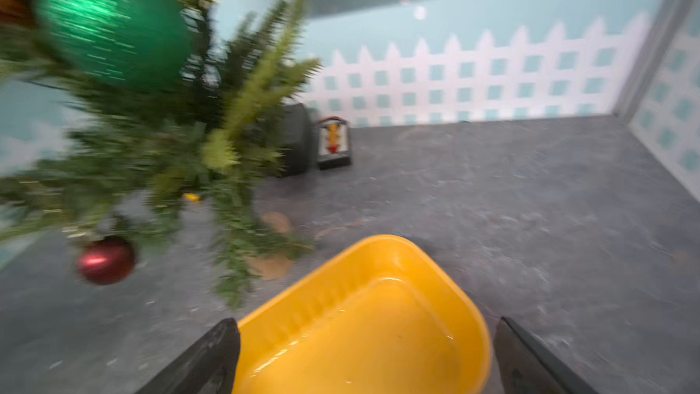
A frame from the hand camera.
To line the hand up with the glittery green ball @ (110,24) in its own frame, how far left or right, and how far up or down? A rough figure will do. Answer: Go 12 centimeters to the left and 10 centimeters up.
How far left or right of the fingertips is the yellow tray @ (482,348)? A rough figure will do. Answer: Maybe 9 centimeters to the right.
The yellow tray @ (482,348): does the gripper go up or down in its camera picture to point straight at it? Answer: Down, toward the yellow tray @ (482,348).
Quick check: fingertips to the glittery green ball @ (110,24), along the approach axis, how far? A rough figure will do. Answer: 8 centimeters forward.
